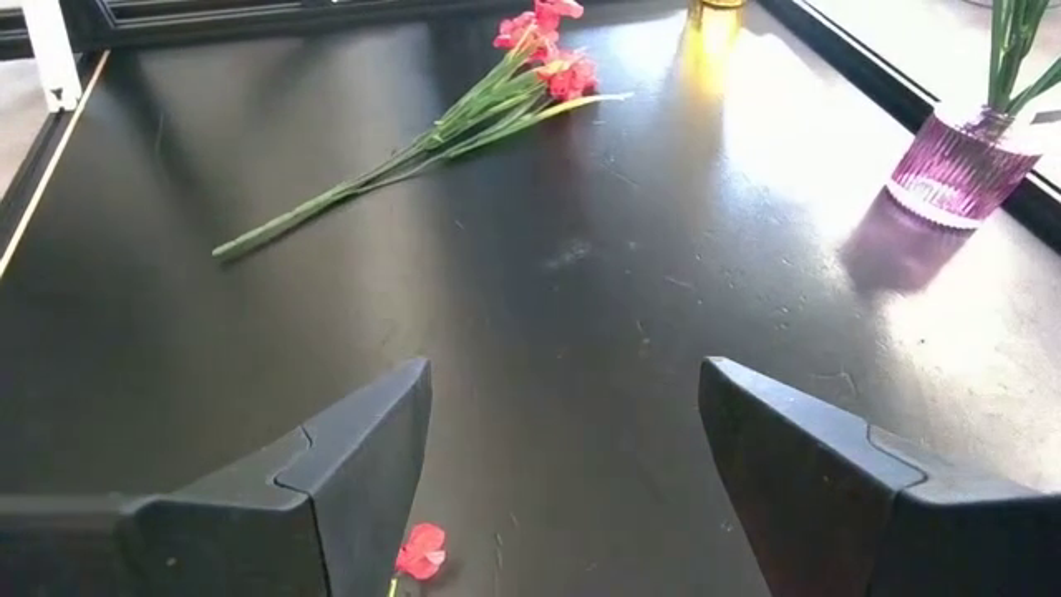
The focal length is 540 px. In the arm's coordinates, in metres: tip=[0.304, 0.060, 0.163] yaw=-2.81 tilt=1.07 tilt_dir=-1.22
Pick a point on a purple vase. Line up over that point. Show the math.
Purple vase: pixel (970, 158)
Going straight down, the gripper lands at: (561, 585)
Offset right in the picture ~ 0.275 m
Offset up in the picture ~ 0.240 m
Picture right, in the arm's axes = (cos(yaw), sin(yaw)) = (cos(-2.81), sin(-2.81)) = (-0.946, -0.326)
Picture up, in the arm's axes = (-sin(yaw), cos(yaw)) = (0.326, -0.946)
Move = offset right * picture right + offset up * picture up = 0.275 * (-0.946, -0.326) + 0.240 * (0.326, -0.946) = (-0.182, -0.317) m
Goal = tip + move = (0.304, 0.060) + (-0.182, -0.317) = (0.122, -0.257) m
Distance to move = sqrt((-0.182)**2 + (-0.317)**2) = 0.366 m
Lined up to begin with (within 0.02 m)? 0.366 >= 0.02, so no
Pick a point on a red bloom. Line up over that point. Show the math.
Red bloom: pixel (569, 72)
Going straight down, the gripper lands at: (561, 585)
Offset right in the picture ~ 0.020 m
Offset up in the picture ~ 0.403 m
Picture right, in the arm's axes = (cos(yaw), sin(yaw)) = (cos(-2.81), sin(-2.81)) = (-0.946, -0.326)
Picture up, in the arm's axes = (-sin(yaw), cos(yaw)) = (0.326, -0.946)
Move = offset right * picture right + offset up * picture up = 0.020 * (-0.946, -0.326) + 0.403 * (0.326, -0.946) = (0.112, -0.388) m
Goal = tip + move = (0.304, 0.060) + (0.112, -0.388) = (0.416, -0.328) m
Distance to move = sqrt(0.112**2 + (-0.388)**2) = 0.404 m
Lined up to begin with (within 0.02 m)? 0.404 >= 0.02, so no
